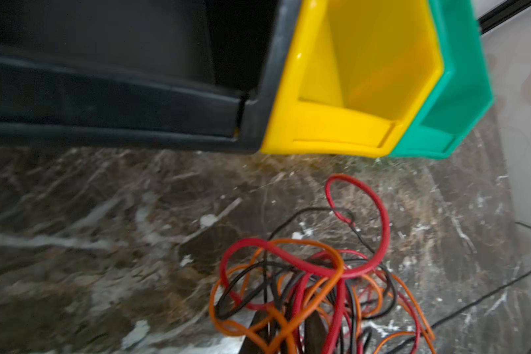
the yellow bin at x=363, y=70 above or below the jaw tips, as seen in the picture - Above.
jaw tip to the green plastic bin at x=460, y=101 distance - 277 mm.
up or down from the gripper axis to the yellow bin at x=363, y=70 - Up.
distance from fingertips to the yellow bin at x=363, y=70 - 194 mm.
